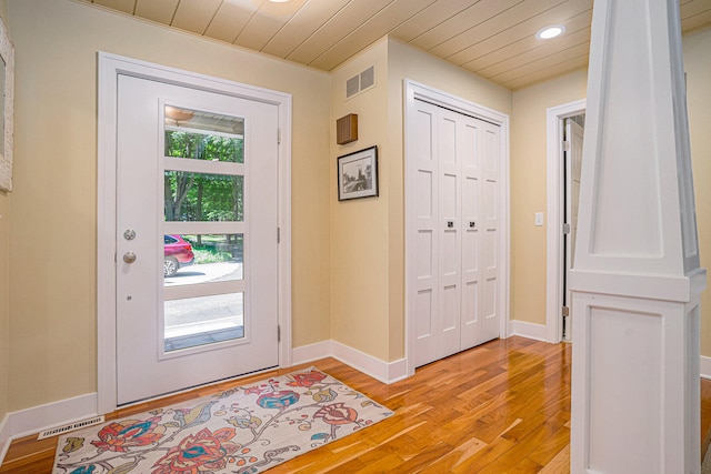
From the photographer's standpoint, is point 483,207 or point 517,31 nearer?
point 517,31

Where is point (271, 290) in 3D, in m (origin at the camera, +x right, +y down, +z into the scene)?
(-0.63, 0.40, 2.80)

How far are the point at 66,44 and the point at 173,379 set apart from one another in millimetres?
2053

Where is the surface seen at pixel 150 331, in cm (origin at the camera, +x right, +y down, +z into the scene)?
(-128, 59, 232)

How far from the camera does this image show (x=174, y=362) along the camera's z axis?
241cm

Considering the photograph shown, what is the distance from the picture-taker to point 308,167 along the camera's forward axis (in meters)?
2.97

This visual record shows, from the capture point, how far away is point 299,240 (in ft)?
9.64

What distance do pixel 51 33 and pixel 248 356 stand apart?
7.41 feet

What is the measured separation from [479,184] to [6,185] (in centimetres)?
316

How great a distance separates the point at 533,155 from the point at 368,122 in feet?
5.61

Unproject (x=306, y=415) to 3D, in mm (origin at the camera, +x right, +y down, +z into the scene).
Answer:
(-279, 1010, 2102)

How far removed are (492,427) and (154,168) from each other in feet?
8.15

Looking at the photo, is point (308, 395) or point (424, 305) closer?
point (308, 395)

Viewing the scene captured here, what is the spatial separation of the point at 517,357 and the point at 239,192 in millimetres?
2511

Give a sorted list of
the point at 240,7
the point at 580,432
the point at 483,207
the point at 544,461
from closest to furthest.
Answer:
1. the point at 580,432
2. the point at 544,461
3. the point at 240,7
4. the point at 483,207

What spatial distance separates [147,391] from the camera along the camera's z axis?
230cm

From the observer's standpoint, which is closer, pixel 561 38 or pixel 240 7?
pixel 240 7

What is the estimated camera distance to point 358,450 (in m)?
1.79

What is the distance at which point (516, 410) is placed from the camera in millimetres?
2158

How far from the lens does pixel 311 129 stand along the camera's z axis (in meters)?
2.99

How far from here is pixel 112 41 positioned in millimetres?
2191

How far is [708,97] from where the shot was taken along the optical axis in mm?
2520

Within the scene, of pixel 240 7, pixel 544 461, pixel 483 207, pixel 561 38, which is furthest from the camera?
pixel 483 207
